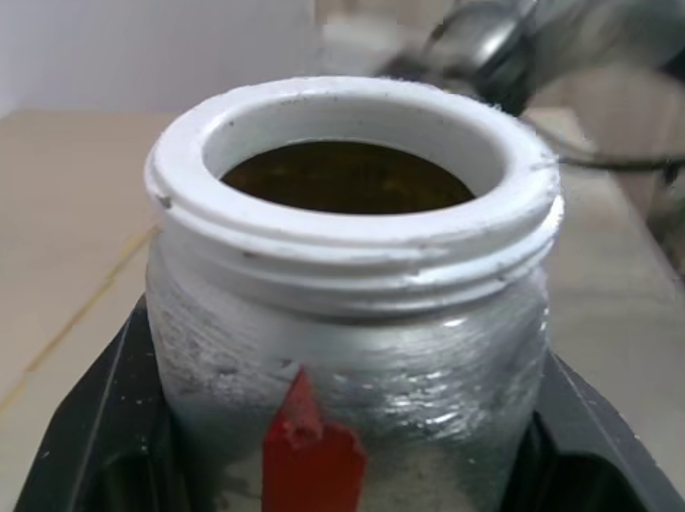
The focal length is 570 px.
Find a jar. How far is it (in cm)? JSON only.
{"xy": [410, 314], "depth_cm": 5.2}
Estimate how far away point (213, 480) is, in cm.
6.4
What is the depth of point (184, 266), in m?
0.057
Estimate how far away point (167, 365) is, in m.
0.062
